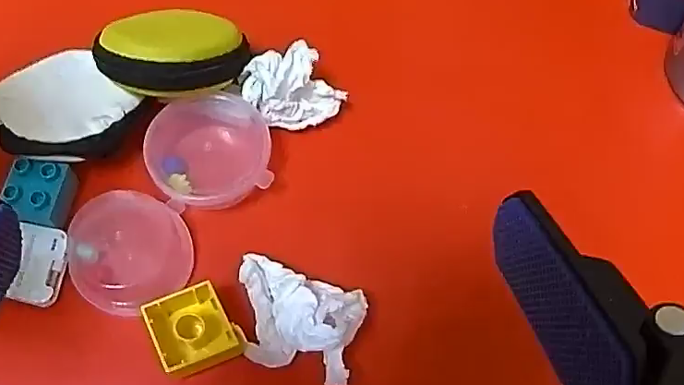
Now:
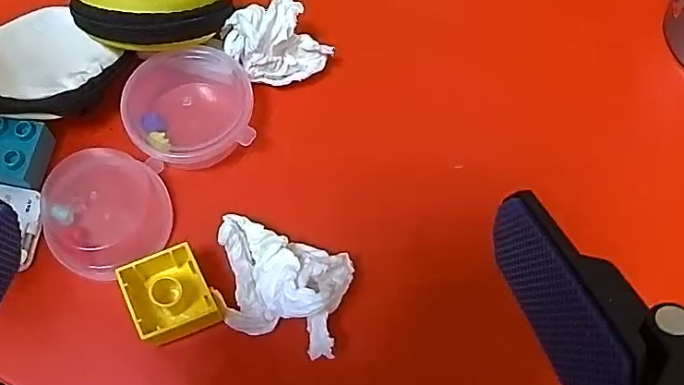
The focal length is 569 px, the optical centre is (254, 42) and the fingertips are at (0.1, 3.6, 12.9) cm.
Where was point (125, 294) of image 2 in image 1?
[150, 330]
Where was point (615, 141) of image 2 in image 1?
[615, 177]
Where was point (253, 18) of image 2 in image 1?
[270, 65]
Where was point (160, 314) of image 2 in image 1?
[183, 348]
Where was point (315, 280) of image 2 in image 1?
[332, 316]
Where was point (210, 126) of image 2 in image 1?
[229, 170]
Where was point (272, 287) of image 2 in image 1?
[291, 323]
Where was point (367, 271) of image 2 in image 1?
[380, 308]
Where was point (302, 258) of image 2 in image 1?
[319, 296]
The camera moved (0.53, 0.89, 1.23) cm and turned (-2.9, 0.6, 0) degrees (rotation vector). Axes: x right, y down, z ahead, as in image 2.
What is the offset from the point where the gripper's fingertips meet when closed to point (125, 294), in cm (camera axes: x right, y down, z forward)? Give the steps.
Match in image 1: (150, 330)
Lens distortion: noticeable, but triangulation still works here
Corrected for the turn = (150, 330) rotated by (2.9, -0.6, 0) degrees = (146, 295)
Shift in x = 146 - 125 = 21 px
Pixels from centre = 146 - 254 = -108 px
Depth = (focal length * move right - pixels from centre * move ahead) / shift = (569 * 0.53 - (-108) * 1.23) / 21 = (301.57 - (-132.84)) / 21 = 434.41 / 21 = 20.7 cm
Right of the camera ≈ -5.2 cm
Down from the camera ≈ 10.1 cm
Offset = (right, down, depth) - fingertips = (-5.2, 10.1, 20.7) - (0.1, 3.6, 12.9) = (-5.3, 6.5, 7.8) cm
Between the fingers? no
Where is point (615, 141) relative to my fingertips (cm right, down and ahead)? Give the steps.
Match in image 1: (615, 177)
Lens distortion: too large to triangulate
Depth by eye ≈ 24.6 cm
Right of the camera ≈ 18.5 cm
Down from the camera ≈ 5.1 cm
Offset = (right, down, depth) - fingertips = (18.5, 5.1, 24.6) - (0.1, 3.6, 12.9) = (18.4, 1.5, 11.7) cm
Between the fingers? no
